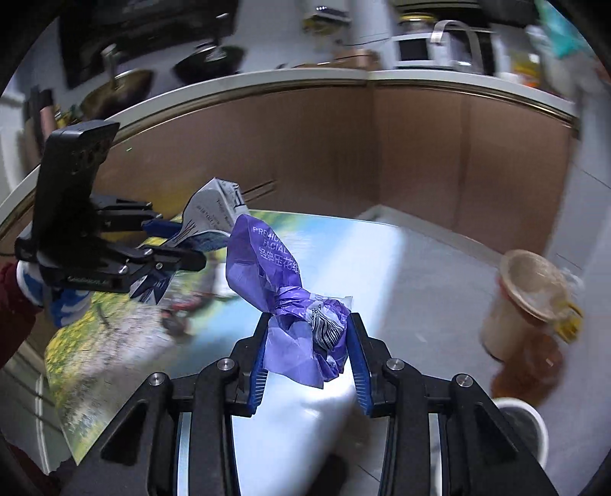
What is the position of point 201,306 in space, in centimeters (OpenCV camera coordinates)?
(-15.1, 6.5, 30.0)

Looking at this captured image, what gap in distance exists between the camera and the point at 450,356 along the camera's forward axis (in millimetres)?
598

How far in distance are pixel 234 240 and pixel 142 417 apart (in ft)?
0.30

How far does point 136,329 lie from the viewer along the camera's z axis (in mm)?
276

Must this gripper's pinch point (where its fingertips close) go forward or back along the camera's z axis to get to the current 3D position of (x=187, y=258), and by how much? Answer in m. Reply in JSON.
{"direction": "forward", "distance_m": 0.024}

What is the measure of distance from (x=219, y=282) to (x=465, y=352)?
735 mm

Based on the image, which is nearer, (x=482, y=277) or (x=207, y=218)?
(x=207, y=218)

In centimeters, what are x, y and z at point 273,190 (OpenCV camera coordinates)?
(-12.6, -23.8, 78.5)

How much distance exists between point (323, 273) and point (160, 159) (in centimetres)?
53.7

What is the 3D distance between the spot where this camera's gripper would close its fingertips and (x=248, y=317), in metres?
0.17

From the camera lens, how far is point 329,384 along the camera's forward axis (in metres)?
0.20

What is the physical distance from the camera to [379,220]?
50.10 inches

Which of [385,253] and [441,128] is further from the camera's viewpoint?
[441,128]

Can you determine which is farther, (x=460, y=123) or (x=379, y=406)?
(x=460, y=123)

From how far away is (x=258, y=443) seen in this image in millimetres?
156

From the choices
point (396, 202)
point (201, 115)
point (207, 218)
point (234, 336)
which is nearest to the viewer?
point (207, 218)

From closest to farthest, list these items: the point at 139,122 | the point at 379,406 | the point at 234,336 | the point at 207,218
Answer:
1. the point at 379,406
2. the point at 207,218
3. the point at 234,336
4. the point at 139,122

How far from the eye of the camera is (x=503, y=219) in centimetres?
70.5

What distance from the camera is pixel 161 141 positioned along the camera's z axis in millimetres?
475

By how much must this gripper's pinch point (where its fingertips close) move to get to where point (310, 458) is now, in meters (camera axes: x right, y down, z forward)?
(-0.001, 0.127, 0.013)

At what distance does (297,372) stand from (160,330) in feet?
0.91

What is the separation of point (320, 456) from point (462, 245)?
1.09 m

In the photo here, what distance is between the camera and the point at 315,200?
3.053 ft

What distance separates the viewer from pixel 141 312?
0.30m

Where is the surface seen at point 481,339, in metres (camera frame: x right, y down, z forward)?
(0.583, 0.271, 0.607)

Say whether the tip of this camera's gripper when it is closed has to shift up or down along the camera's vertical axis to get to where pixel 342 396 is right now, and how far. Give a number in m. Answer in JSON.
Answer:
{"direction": "down", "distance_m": 0.086}

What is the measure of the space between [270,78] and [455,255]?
1044mm
